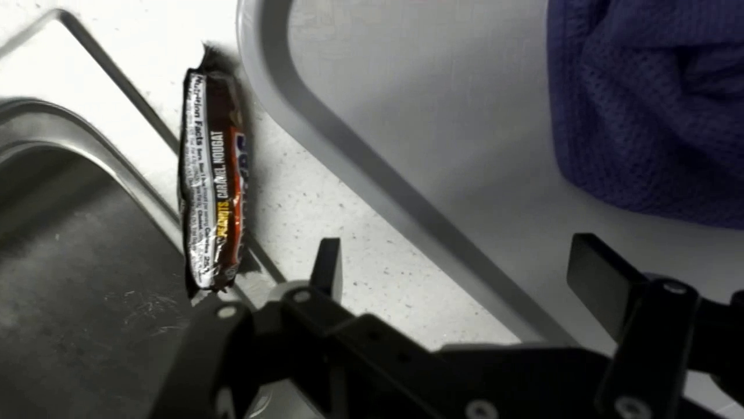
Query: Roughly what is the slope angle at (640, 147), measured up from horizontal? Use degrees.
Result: 32
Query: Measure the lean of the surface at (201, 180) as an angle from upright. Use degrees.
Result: 72
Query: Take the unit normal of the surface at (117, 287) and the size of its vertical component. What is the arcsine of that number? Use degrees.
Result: 88
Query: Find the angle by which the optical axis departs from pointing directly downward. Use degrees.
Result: 24
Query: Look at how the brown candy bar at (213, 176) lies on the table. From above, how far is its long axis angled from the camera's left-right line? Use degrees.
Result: 83
